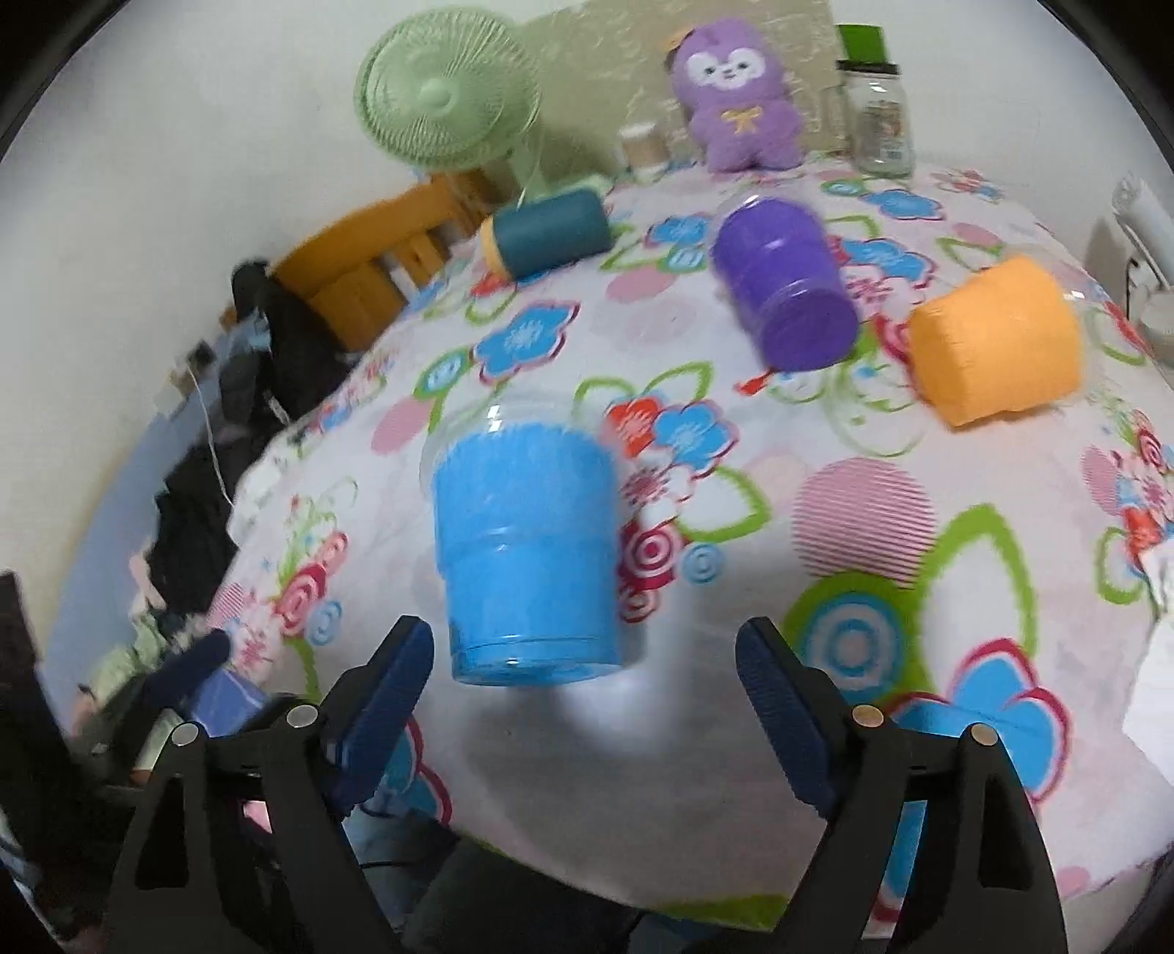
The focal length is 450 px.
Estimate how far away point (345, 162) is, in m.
0.559
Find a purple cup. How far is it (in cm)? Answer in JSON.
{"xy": [772, 256], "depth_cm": 17.1}
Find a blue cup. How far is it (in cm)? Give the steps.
Location: (523, 485)
Opposite edges: (437, 556), (618, 530)
Size in pixels = √((618 - 437)² + (556 - 530)²) = 183 px
Actual size ≈ 5.8 cm
Depth = focal length × actual size / size in pixels = 450 × 5.8 / 183 = 14.3 cm
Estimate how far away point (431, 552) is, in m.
0.218
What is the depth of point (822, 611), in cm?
13.5
